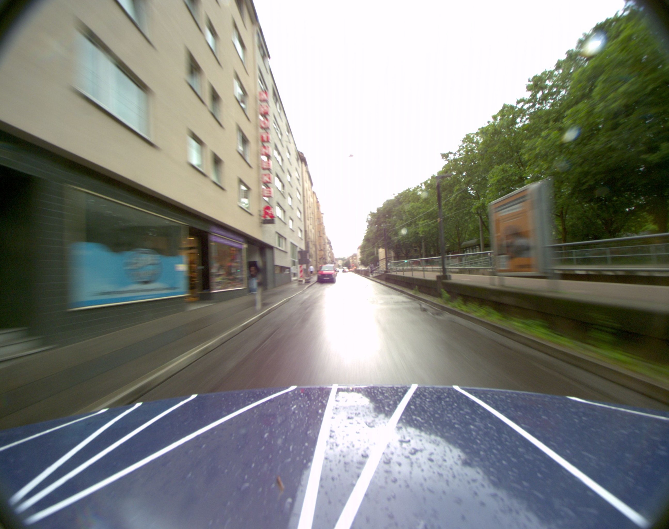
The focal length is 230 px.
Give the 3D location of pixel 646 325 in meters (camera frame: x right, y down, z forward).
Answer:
(4.34, 0.82, 3.28)

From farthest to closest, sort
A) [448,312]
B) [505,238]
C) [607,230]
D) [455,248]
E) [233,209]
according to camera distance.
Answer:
[455,248] > [607,230] > [233,209] > [448,312] > [505,238]

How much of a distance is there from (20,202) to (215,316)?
4.67m

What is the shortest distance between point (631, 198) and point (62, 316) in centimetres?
2653

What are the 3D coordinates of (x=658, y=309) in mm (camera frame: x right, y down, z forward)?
(5614, 737, 4090)

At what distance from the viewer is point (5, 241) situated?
3959 millimetres

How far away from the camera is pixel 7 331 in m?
3.89

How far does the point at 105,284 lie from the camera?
504 cm

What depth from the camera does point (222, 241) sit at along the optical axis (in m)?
10.3

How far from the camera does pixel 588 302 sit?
16.5ft

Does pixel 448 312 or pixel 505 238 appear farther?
pixel 448 312

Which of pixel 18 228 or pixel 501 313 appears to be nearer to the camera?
pixel 18 228

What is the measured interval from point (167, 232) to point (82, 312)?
3.32 m

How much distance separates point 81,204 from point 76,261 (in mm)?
1230

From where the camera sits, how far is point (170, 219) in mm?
7140

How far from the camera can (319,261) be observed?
5701cm

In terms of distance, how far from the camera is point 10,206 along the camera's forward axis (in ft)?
12.9

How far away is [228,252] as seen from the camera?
12612 mm

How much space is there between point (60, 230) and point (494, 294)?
1001 cm

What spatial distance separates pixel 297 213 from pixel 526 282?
1063 inches

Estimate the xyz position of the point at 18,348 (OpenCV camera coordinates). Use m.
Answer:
(-5.23, 1.34, 3.88)

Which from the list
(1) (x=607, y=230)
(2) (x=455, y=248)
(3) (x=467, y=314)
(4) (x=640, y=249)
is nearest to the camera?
(3) (x=467, y=314)
